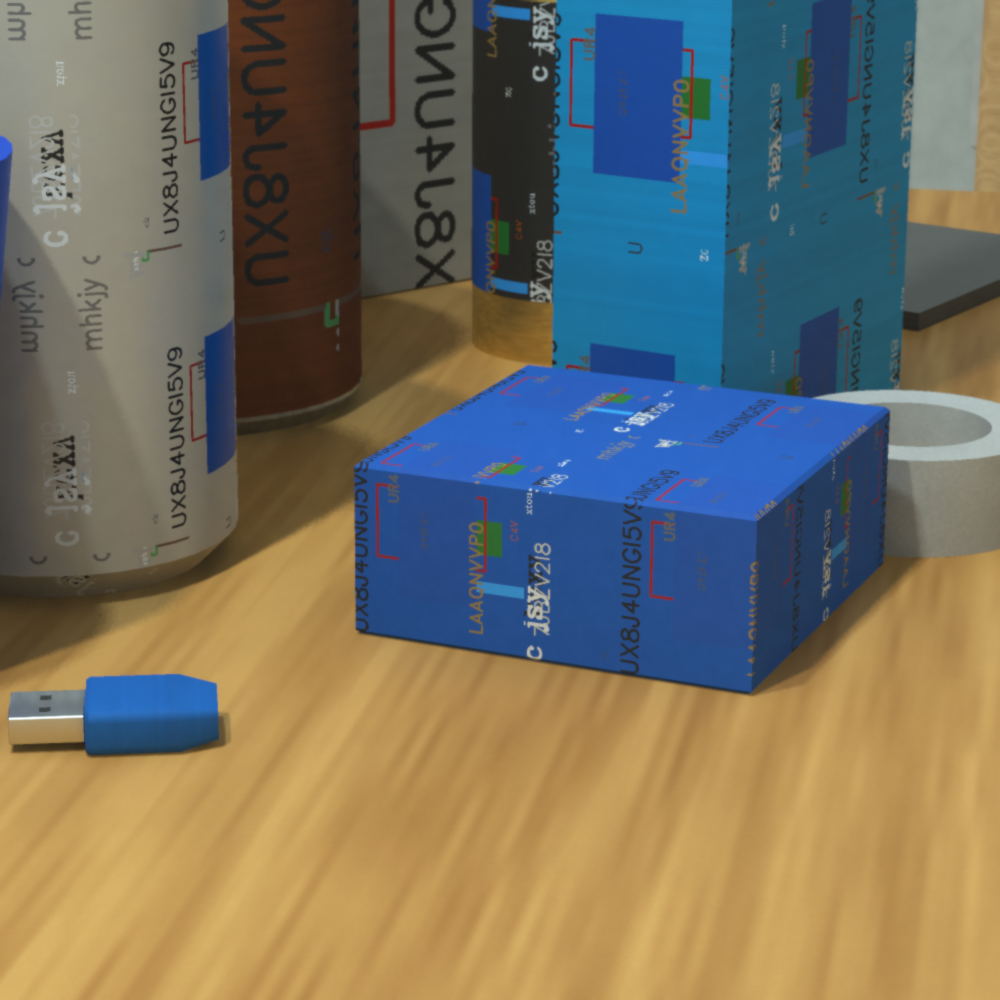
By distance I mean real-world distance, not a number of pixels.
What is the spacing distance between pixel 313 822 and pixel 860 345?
0.244 m

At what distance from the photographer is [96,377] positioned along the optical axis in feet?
1.733

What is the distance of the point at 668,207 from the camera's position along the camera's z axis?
59.1 cm

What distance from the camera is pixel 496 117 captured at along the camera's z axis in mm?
696

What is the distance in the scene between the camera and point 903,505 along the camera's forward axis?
1.861 feet

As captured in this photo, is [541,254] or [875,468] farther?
[541,254]

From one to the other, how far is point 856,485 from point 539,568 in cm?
6.7

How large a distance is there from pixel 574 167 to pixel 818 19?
5.9 cm

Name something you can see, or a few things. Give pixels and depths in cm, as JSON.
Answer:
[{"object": "plug", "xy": [119, 714], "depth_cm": 47.0}]

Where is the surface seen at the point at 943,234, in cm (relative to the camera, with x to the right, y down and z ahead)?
(12.1, -7.3, 82.4)

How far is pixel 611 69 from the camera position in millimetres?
590

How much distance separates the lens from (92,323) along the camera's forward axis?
52.5cm

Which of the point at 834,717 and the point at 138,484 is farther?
the point at 138,484

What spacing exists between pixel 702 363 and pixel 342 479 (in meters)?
0.078

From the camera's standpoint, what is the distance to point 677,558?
0.498m

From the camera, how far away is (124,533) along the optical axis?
0.539m

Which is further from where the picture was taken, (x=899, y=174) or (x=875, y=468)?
(x=899, y=174)

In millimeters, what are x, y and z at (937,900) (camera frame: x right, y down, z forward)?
(61, 56, 423)
